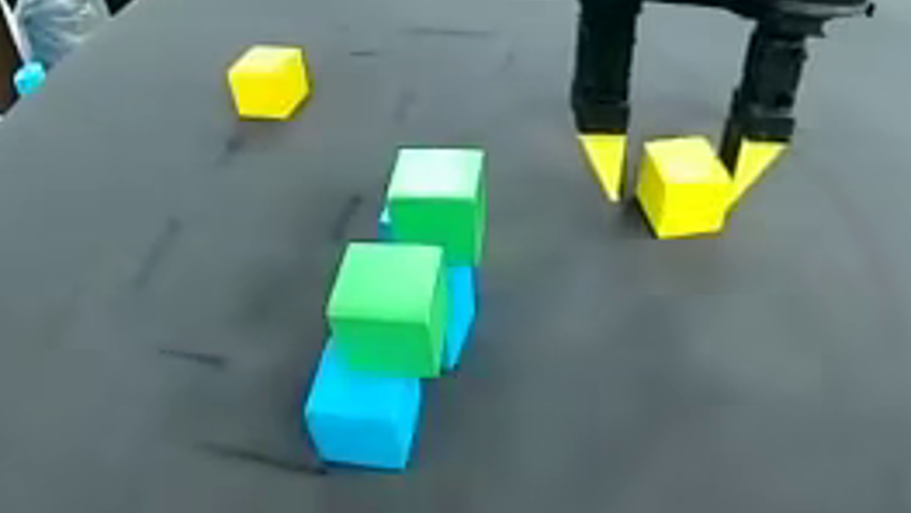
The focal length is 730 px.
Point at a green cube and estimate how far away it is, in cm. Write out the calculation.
Position in the image: (393, 289)
Edge pixels: (387, 244), (387, 372)
Size in the image = 372 − 244 = 128 px
Real size ≈ 3.9 cm
Depth = focal length × real size / size in the image = 730 × 3.9 / 128 = 22.2 cm
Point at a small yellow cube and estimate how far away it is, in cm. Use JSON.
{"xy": [268, 81], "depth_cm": 34.5}
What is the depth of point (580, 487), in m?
0.236
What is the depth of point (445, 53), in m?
0.405
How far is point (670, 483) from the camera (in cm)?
23.7
